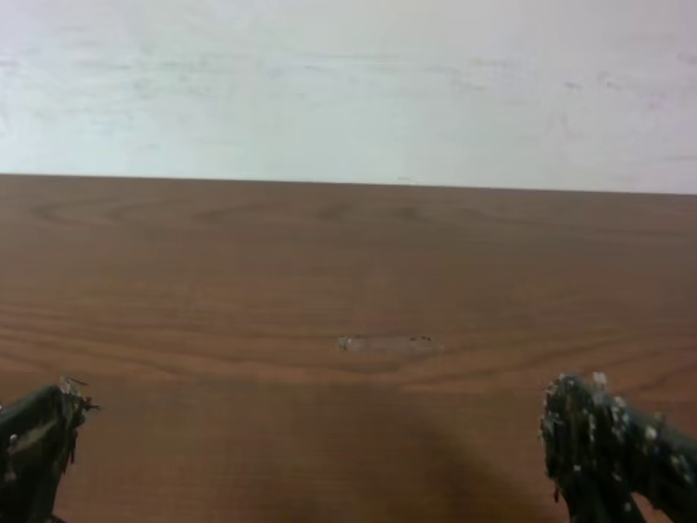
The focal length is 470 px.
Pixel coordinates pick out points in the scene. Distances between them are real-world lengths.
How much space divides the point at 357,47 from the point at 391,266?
259 millimetres

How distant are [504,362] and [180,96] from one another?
1.505ft

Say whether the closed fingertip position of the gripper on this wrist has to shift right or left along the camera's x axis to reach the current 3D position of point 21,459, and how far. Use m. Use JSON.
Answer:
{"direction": "left", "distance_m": 0.044}

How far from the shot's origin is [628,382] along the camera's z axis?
1.149 feet

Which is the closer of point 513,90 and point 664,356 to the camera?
point 664,356

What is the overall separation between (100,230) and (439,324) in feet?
1.180

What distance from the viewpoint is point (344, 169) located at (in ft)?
1.986

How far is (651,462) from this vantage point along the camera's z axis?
0.072m

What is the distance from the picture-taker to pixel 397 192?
60.3 centimetres

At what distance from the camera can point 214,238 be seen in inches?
18.83

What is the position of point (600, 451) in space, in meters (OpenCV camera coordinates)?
(0.042, 0.032, 0.083)

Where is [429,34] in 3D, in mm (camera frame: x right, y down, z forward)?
(88, -252, 530)

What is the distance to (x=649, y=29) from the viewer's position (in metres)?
0.544

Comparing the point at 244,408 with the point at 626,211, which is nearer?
the point at 244,408

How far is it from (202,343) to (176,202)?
25.5cm

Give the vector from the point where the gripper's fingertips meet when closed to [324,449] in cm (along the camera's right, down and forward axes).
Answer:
(-0.5, 7.8, 18.8)

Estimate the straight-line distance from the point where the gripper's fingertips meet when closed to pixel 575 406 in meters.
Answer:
0.052

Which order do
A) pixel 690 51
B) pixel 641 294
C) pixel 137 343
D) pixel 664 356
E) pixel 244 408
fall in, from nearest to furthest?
pixel 244 408 < pixel 137 343 < pixel 664 356 < pixel 641 294 < pixel 690 51

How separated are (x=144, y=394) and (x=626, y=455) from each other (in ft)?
0.966

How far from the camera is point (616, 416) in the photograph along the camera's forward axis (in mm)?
80

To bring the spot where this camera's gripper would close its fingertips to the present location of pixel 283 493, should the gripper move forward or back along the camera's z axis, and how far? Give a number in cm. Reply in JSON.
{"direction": "forward", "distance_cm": 16.1}

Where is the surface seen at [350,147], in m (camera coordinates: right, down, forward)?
(0.001, -0.142, 0.591)

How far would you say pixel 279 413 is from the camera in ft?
0.987

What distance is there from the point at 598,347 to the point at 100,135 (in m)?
0.584

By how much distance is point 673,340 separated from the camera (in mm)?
394

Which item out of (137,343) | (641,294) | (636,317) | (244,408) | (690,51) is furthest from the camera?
(690,51)

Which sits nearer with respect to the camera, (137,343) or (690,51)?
(137,343)
